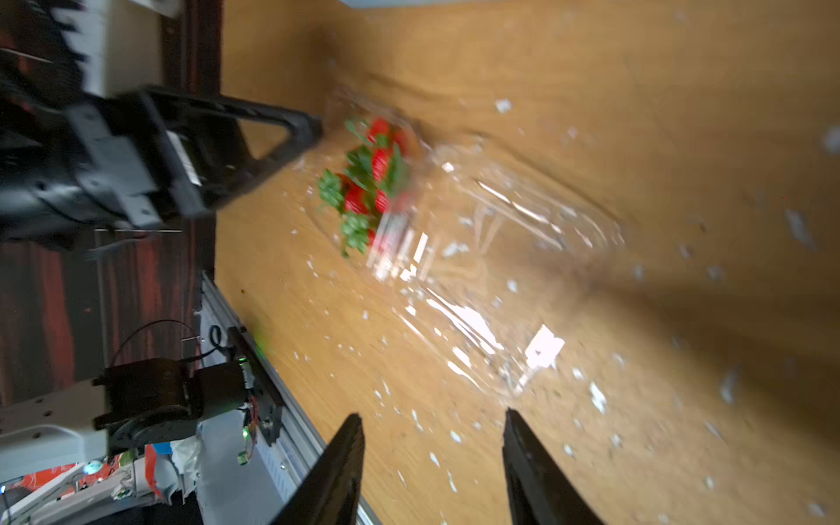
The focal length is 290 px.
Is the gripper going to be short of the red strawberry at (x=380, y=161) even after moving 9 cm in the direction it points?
yes

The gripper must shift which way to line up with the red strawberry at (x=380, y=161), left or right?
left

